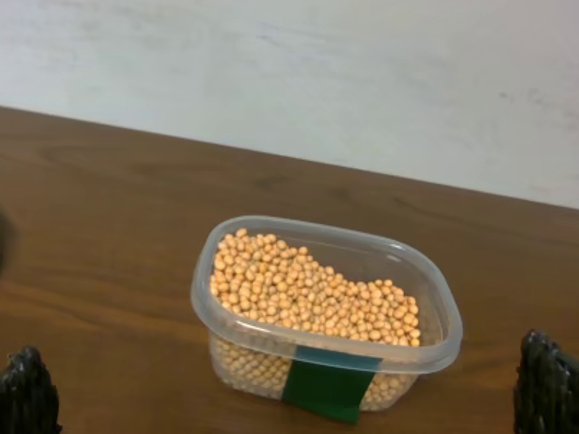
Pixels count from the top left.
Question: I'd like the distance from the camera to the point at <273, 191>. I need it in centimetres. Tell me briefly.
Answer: The point at <273, 191> sits 52.8 cm from the camera.

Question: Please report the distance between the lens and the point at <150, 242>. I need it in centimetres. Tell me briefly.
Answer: The estimated depth of the point at <150, 242> from the camera is 40.2 cm.

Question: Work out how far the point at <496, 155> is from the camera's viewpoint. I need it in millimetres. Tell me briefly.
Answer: Relative to the camera, the point at <496, 155> sits at a depth of 621 mm.

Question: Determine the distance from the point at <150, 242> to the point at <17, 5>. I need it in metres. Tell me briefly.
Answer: The point at <150, 242> and the point at <17, 5> are 0.347 m apart.

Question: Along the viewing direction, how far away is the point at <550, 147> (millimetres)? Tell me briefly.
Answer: The depth of the point at <550, 147> is 616 mm.

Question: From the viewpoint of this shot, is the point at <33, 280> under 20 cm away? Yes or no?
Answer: No

